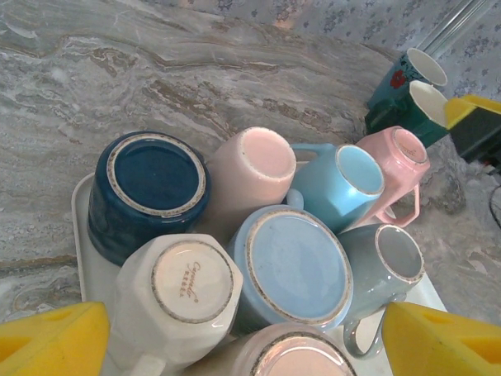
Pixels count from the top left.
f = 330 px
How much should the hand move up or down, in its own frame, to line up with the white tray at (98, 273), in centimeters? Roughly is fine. It's 10cm down.
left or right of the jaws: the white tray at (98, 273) Left, judging by the image.
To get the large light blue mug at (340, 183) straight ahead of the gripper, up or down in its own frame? It's down in the gripper's frame.
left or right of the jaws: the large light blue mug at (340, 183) Right, judging by the image.
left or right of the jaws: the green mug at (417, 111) Right, judging by the image.
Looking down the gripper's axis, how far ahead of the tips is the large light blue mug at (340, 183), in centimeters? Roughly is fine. Around 20cm forward.
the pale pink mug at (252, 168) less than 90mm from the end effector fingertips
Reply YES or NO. NO
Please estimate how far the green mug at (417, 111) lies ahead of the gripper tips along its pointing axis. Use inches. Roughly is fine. 14in along the approach axis.
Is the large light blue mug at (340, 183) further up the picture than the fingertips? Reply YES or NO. YES.
